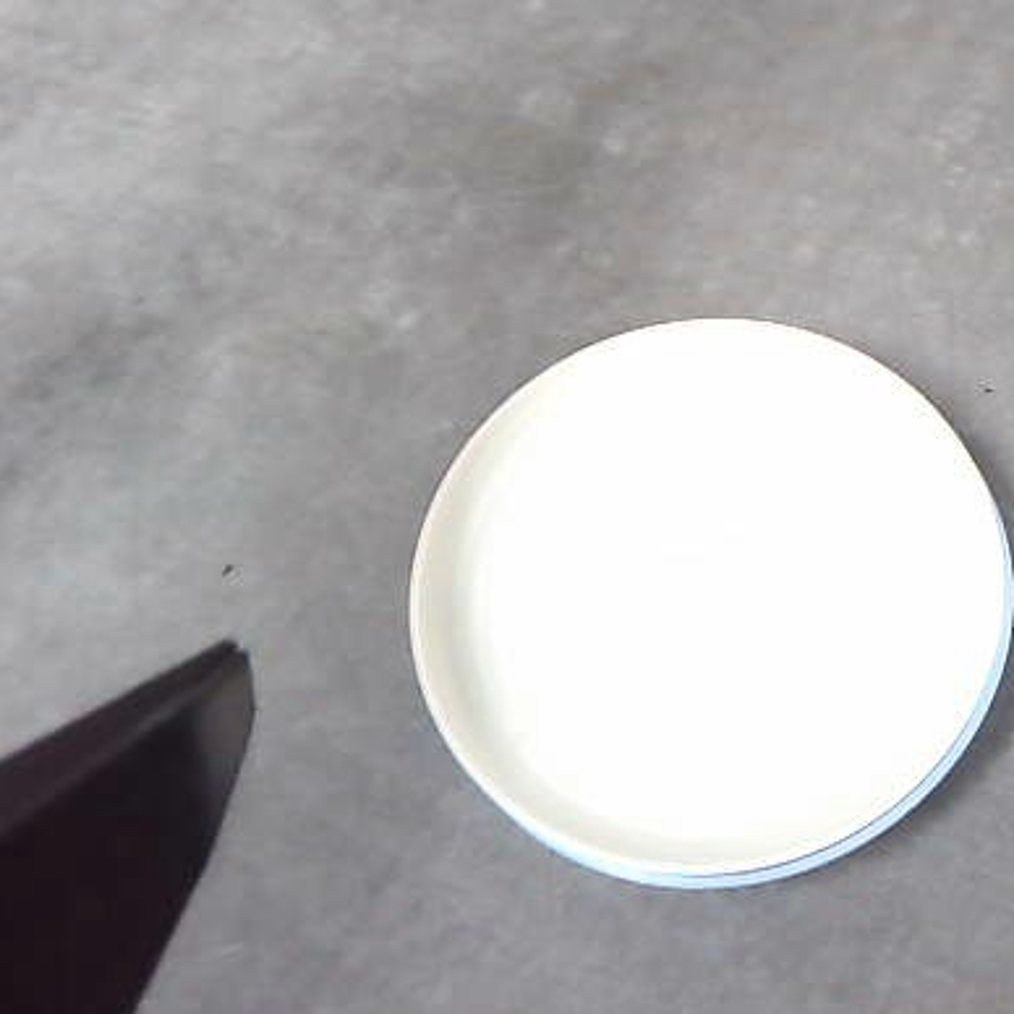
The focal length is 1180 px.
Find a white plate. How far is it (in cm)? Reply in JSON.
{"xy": [712, 594], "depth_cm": 42.5}
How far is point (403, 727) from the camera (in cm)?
42.3
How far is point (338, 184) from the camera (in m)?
0.602
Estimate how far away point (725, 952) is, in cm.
36.1
